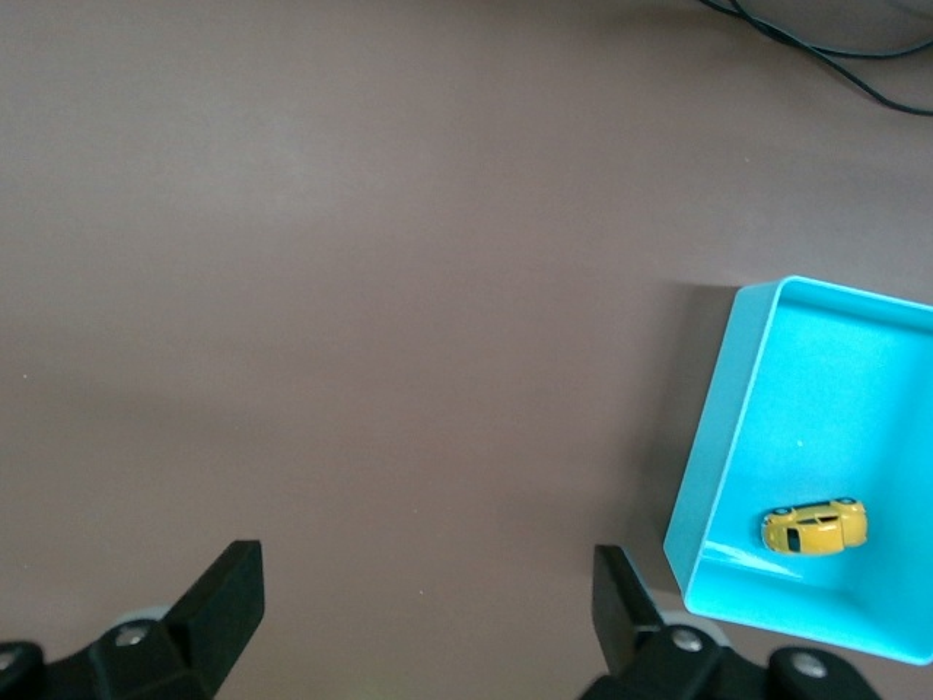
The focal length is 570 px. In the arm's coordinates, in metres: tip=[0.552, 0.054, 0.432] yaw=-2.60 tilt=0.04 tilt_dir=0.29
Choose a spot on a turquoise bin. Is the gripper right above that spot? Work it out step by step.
Turquoise bin: pixel (725, 439)
Going straight down, the gripper lands at: (472, 364)
Error right in the picture: about 0.223 m
Error up in the picture: about -0.055 m
Picture right, in the arm's axes = (cos(yaw), sin(yaw)) = (cos(-2.60), sin(-2.60)) = (-0.857, -0.516)
Picture up, in the arm's axes = (-sin(yaw), cos(yaw)) = (0.516, -0.857)
Move = error right * picture right + error up * picture up = 0.223 * (-0.857, -0.516) + (-0.055) * (0.516, -0.857) = (-0.219, -0.068) m
Target = tip + move = (0.552, 0.054) + (-0.219, -0.068) = (0.333, -0.014) m
Distance to move = sqrt((-0.219)^2 + (-0.068)^2) = 0.229 m
Lined up (within 0.02 m)? 0.229 >= 0.02, so no
